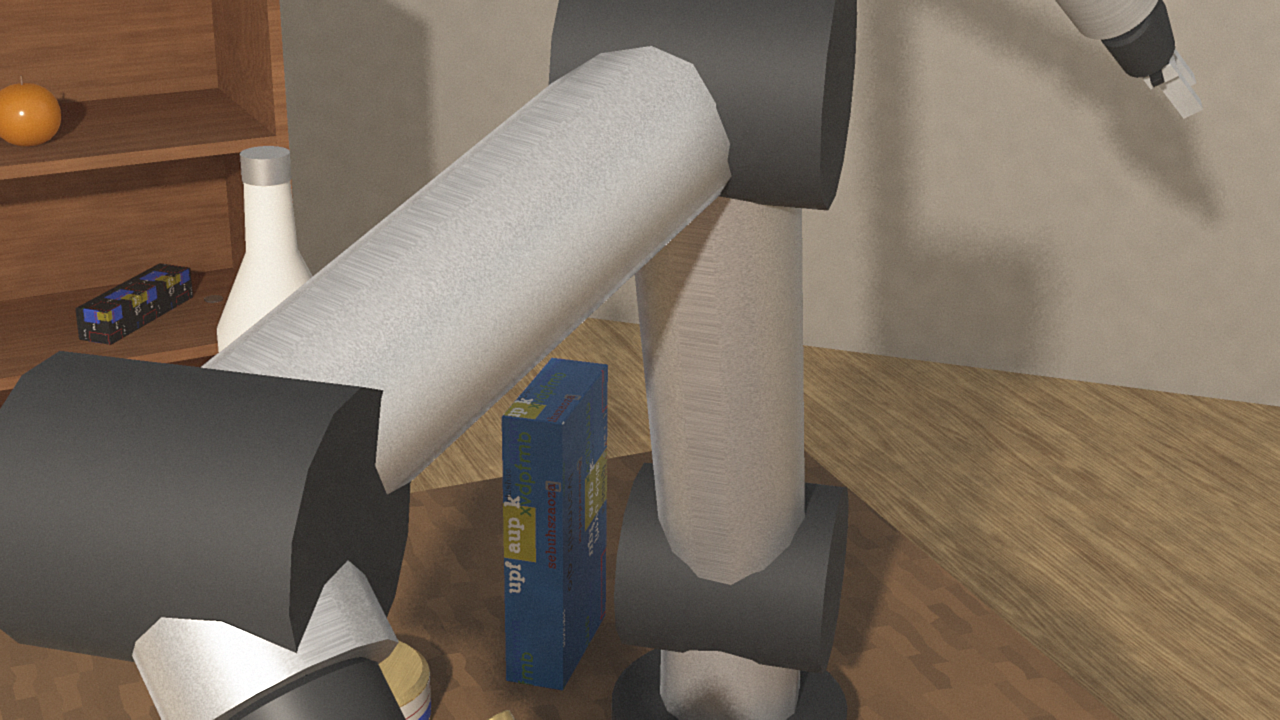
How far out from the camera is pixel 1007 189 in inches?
124.72

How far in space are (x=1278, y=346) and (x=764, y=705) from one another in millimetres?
2459

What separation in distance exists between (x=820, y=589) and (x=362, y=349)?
37.6cm

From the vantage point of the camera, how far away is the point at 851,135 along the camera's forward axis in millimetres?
3220

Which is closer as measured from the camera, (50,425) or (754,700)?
(50,425)

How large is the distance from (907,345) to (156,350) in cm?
172.6

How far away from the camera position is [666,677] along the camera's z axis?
959mm

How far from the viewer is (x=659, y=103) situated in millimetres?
663

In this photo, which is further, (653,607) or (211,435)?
(653,607)

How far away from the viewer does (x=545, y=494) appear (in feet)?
3.254

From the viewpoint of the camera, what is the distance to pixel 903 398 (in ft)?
10.403

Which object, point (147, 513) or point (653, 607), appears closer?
point (147, 513)

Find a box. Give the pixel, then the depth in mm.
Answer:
(554, 520), 997 mm

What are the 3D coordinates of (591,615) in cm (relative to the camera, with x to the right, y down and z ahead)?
(-3.1, 16.4, 108.7)

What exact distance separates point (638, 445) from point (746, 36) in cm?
231.1

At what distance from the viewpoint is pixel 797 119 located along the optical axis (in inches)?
26.36

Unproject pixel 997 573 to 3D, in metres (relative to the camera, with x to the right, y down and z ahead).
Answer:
(0.543, 0.324, 2.571)

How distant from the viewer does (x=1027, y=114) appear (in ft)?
10.190
